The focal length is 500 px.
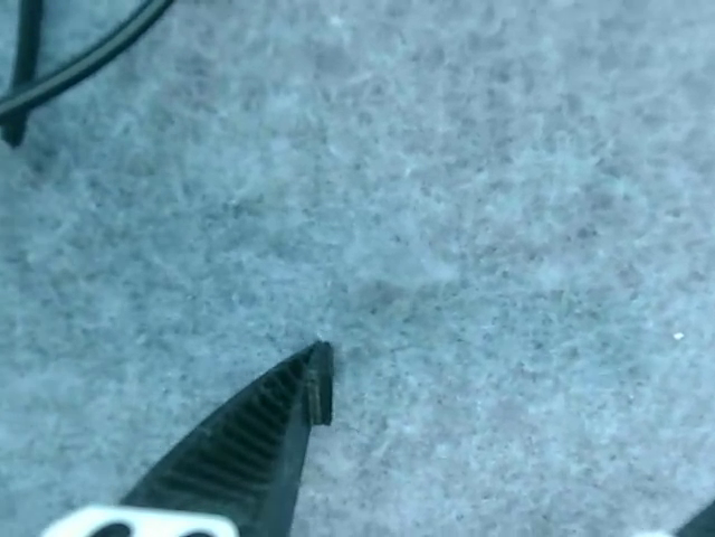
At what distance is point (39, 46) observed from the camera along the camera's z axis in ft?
0.325

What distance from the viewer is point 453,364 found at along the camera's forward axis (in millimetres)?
116

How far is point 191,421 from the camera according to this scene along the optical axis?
4.60 inches

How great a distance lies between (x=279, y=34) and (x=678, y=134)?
0.086 m

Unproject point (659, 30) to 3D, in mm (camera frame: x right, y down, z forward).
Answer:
(59, -49, 103)

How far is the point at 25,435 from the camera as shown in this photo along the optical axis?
11.6 cm

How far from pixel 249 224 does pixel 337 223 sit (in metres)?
0.019

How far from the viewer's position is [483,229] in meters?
0.110

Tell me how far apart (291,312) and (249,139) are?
3.8 cm

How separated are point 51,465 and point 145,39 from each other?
0.098m

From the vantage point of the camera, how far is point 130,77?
0.102 metres

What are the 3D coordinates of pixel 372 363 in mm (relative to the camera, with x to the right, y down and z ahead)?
(1, 22, 116)

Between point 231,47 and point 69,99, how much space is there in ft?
0.114

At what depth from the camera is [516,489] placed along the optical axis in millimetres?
123

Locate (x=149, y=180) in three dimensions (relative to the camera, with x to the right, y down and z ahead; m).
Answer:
(-0.046, -0.019, 0.106)

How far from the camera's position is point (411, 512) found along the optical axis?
0.123m

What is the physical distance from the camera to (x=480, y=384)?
4.62 inches

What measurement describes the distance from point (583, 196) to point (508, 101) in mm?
26
